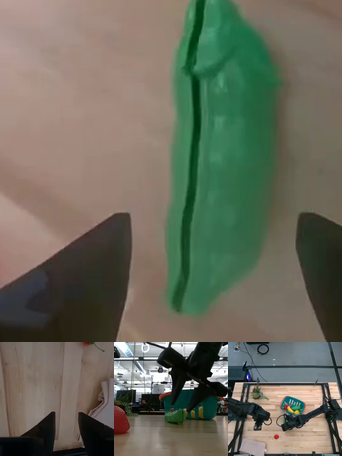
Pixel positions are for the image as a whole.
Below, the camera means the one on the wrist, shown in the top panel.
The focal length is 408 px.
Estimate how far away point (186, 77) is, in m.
0.123
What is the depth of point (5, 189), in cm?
18.6
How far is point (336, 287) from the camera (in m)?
0.084
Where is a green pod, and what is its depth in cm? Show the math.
Pixel: (217, 154)
Opposite edges: (215, 299), (230, 0)
Size in pixels = sqrt((230 - 215)^2 + (299 - 0)^2) = 299 px
Real size: about 9.2 cm
Distance = focal length * real size / size in pixels = 408 * 9.2 / 299 = 12.6 cm
